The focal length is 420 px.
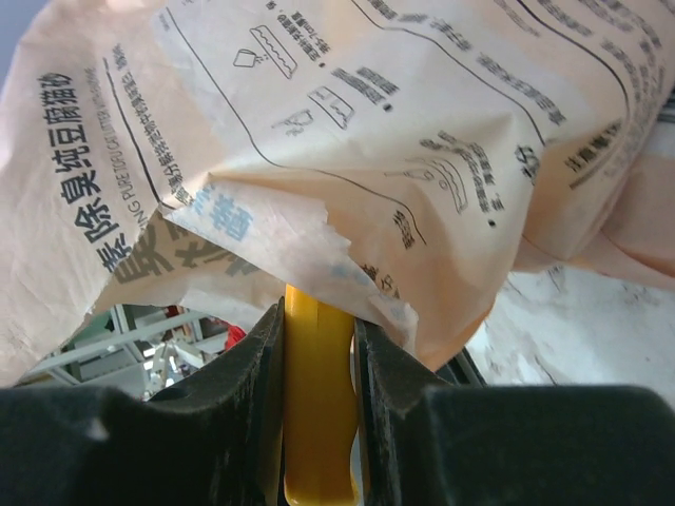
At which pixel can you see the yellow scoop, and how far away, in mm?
[316,411], 108 mm

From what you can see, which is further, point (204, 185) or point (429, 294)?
point (429, 294)

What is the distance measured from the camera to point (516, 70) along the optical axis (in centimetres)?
11.5

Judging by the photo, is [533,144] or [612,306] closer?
[533,144]

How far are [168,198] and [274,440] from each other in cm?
6.8

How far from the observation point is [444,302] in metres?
0.137

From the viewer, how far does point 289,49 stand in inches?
4.79

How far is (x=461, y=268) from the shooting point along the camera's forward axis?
0.130 meters

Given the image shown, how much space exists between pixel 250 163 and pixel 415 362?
0.064 m

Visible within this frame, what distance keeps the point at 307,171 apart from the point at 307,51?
0.039 m

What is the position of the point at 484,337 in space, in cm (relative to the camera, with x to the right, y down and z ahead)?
(10.0, 5.7, 28.7)

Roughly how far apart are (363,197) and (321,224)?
0.018m

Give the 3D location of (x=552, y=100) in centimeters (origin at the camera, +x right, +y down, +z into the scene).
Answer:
(5.8, -4.3, 11.3)

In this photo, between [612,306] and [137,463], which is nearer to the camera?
[137,463]

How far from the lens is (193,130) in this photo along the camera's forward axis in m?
0.117

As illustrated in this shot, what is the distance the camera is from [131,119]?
4.80 inches

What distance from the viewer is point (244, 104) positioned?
0.117 meters

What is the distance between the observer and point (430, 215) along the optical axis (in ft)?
0.405
